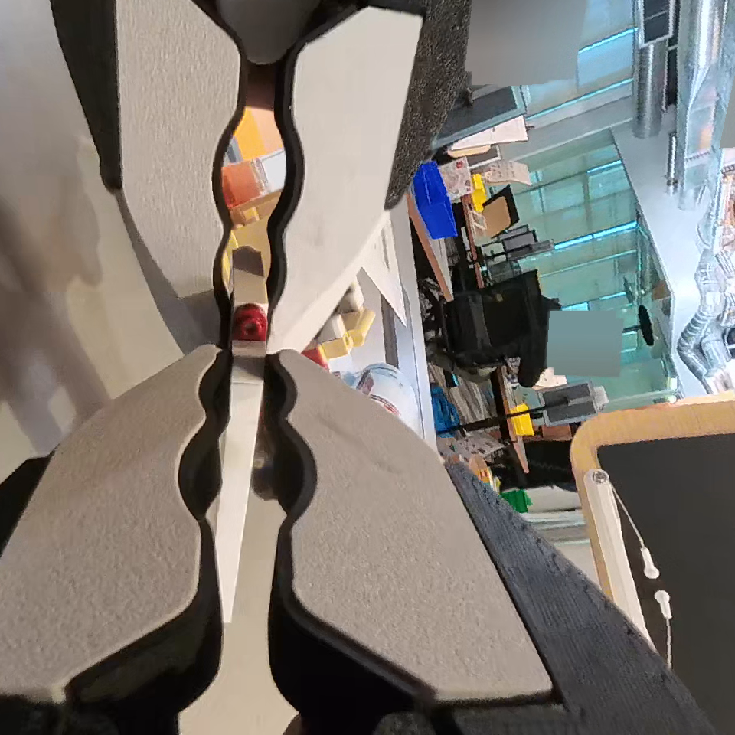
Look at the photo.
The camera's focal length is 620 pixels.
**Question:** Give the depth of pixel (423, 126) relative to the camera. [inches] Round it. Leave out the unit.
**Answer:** 6

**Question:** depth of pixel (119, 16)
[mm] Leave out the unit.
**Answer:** 125

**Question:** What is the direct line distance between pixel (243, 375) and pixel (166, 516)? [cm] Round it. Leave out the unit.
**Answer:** 6

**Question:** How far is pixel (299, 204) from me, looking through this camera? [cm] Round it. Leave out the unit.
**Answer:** 15

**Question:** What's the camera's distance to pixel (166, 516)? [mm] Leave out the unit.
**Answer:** 80

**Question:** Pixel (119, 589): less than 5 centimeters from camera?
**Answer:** No.

